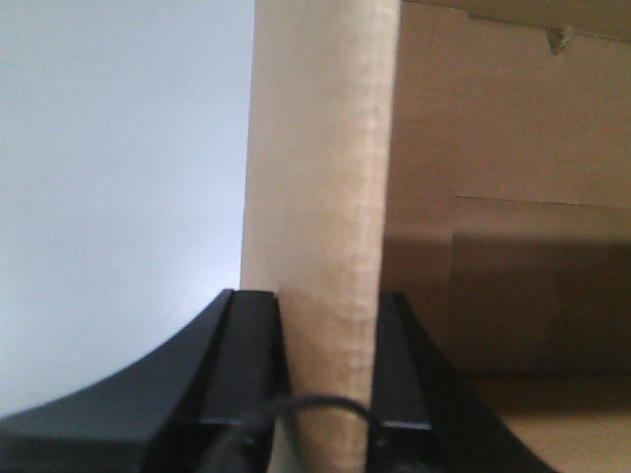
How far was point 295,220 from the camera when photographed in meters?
0.102

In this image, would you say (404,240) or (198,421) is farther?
(404,240)

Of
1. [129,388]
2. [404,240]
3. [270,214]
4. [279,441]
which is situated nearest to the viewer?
[129,388]

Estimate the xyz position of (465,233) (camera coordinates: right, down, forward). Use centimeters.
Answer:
(11.7, 1.3, 35.4)

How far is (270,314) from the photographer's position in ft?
0.329

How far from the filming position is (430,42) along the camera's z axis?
1.136 ft

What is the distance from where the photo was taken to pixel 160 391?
2.65 inches

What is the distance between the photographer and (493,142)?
1.171 feet

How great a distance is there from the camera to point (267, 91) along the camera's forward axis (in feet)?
0.499

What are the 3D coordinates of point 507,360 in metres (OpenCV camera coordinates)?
(0.148, 0.107, 0.359)

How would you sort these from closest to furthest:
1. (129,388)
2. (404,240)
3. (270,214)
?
(129,388) → (270,214) → (404,240)

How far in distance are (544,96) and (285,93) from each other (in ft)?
1.012

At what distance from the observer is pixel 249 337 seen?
0.091m

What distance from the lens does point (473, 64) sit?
354mm

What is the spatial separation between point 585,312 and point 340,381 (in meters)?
0.388

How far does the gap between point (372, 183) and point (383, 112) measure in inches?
0.40

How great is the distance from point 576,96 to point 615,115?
1.72 inches

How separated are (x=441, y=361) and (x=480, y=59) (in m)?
0.319

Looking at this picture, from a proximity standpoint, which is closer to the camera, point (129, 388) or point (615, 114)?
point (129, 388)

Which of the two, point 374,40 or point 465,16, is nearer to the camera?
point 374,40

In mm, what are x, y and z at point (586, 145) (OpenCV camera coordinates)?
(216, -53, 377)

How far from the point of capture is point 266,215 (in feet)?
0.465

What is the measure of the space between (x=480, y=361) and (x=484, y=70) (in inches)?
8.29
